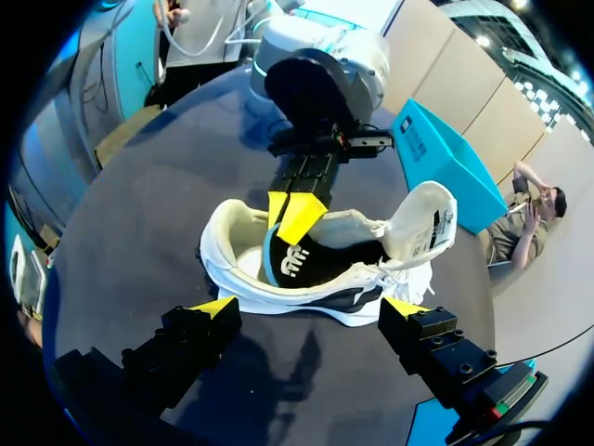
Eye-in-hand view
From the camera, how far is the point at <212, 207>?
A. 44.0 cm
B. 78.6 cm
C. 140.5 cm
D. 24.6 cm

D

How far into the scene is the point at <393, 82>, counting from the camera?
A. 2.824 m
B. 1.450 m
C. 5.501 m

B

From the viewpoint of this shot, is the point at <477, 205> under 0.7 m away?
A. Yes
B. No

A

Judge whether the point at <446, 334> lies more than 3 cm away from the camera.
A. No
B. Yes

B

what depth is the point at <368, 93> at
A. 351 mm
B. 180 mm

B

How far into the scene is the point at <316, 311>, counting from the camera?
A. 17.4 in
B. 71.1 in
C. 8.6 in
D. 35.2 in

C

